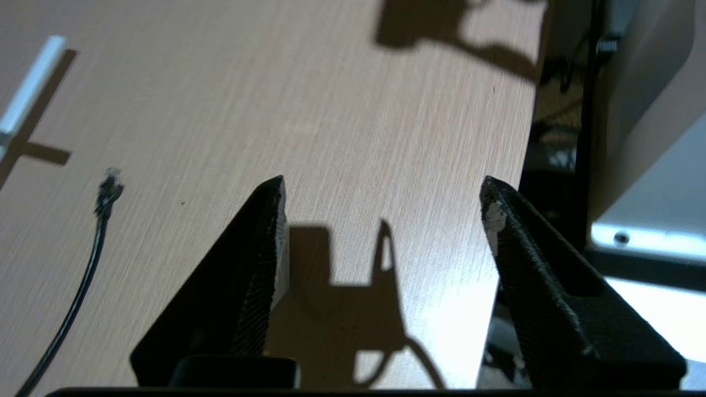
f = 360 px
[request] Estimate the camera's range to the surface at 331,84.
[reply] about 29.6 cm
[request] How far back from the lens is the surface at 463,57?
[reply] about 28.6 cm
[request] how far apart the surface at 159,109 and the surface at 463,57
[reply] about 26.0 cm
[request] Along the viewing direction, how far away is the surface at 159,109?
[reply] about 30.8 cm
